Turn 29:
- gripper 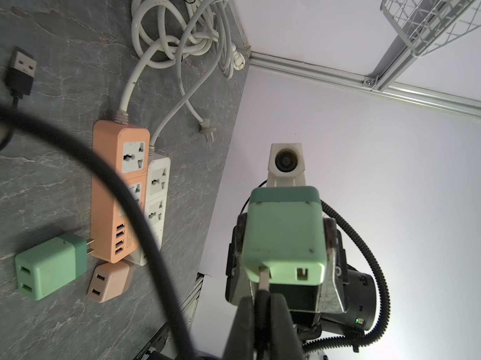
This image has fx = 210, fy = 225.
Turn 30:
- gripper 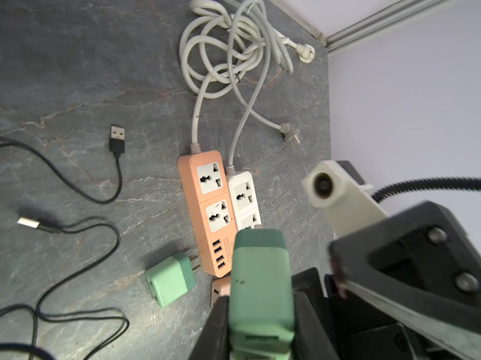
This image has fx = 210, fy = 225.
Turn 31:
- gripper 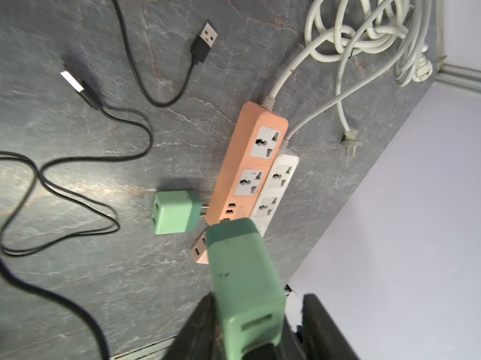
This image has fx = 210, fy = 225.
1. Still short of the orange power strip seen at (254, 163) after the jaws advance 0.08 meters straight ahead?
yep
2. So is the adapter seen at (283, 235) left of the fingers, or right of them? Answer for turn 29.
right
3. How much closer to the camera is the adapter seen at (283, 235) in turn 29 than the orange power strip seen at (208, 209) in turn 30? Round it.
0.18 meters
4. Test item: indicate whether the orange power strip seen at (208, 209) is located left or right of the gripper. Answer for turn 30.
left
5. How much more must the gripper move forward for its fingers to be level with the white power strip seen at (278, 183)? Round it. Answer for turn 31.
about 0.21 meters
